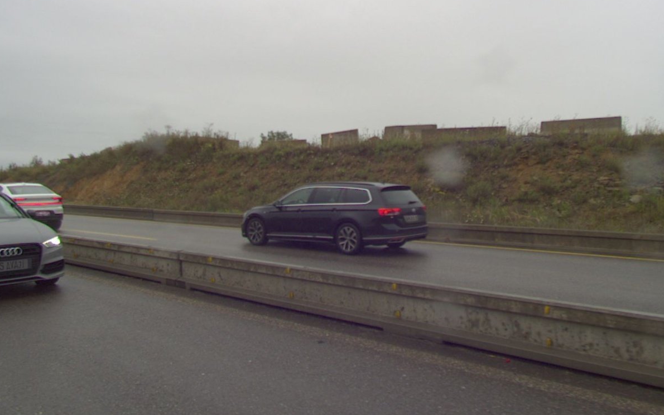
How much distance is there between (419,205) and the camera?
1021 centimetres

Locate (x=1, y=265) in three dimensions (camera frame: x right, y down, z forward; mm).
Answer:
(-4549, 772, 7765)

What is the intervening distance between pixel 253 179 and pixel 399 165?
27.5 feet

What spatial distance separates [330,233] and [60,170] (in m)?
47.2

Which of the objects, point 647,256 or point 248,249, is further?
point 248,249

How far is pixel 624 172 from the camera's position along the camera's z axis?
60.4 feet

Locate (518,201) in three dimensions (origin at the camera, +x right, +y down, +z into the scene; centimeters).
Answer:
(633, -20, 1893)

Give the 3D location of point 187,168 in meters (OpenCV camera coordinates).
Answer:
(-8.37, -2.23, 32.34)

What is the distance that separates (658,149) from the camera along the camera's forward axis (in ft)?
63.1

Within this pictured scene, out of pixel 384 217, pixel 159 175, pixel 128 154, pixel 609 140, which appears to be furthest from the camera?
pixel 128 154

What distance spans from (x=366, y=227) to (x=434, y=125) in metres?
20.9

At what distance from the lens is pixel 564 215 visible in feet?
56.8

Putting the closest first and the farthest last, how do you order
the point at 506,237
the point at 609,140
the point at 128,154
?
the point at 506,237 < the point at 609,140 < the point at 128,154

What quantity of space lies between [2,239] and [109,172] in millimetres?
33695

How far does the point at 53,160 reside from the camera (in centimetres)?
5833

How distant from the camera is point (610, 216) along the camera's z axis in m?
17.0

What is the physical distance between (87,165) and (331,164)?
28025mm

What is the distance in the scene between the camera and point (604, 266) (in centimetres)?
953

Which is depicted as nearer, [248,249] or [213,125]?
[248,249]

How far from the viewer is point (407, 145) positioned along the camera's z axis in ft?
79.5

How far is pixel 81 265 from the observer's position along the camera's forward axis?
991 cm

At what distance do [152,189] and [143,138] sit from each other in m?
6.65

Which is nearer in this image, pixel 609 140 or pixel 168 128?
pixel 609 140
